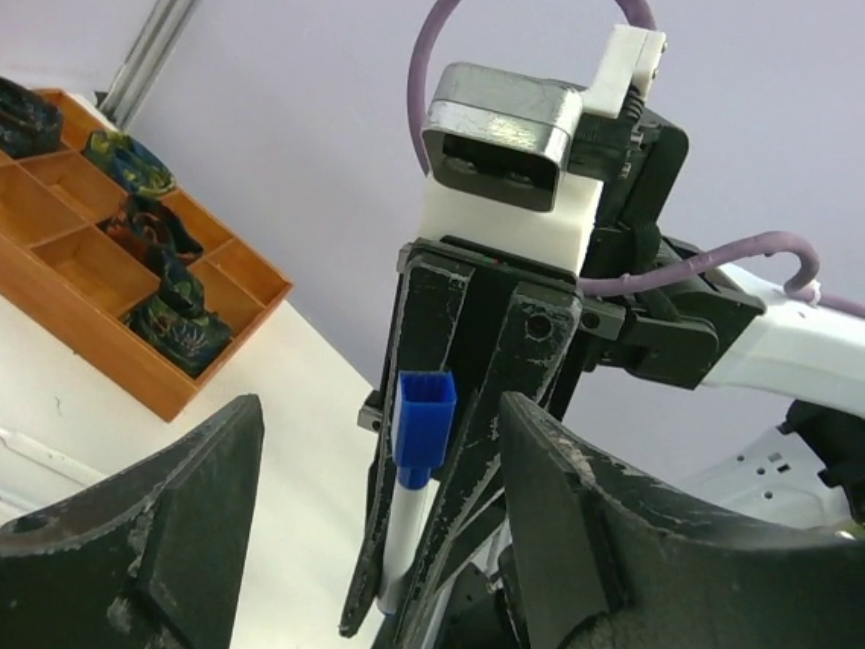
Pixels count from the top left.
> am I lined up on the blue cap to within 0.026 m
yes
> Estimate the distance from the fingertips to the thin white pen barrel at column 406, row 509.
around 0.037 m
